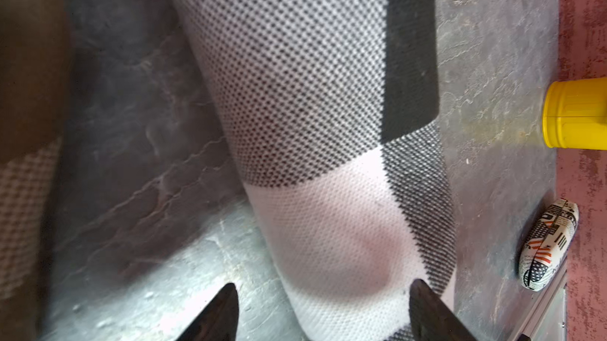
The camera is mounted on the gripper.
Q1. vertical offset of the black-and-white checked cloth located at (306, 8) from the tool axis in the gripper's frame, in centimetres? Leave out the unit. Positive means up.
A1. 8.9

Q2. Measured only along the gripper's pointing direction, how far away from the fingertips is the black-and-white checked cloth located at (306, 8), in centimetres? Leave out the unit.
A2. 1.9

